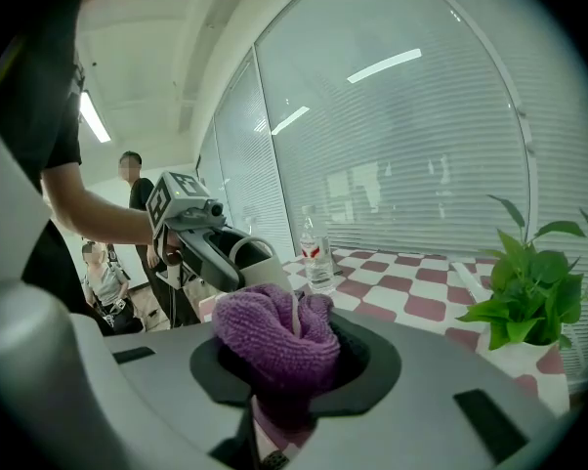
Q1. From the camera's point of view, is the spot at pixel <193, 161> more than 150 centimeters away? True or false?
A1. True

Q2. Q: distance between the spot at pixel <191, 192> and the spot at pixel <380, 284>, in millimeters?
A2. Best guess: 445 millimeters.

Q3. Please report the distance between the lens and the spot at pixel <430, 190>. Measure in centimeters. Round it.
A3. Around 37 centimeters.

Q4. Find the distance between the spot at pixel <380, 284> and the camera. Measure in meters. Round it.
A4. It's 0.34 meters away.

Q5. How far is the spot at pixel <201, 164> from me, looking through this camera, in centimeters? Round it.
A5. The camera is 236 centimeters from the spot at pixel <201, 164>.

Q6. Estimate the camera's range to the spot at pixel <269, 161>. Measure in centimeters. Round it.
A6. Looks like 92 centimeters.

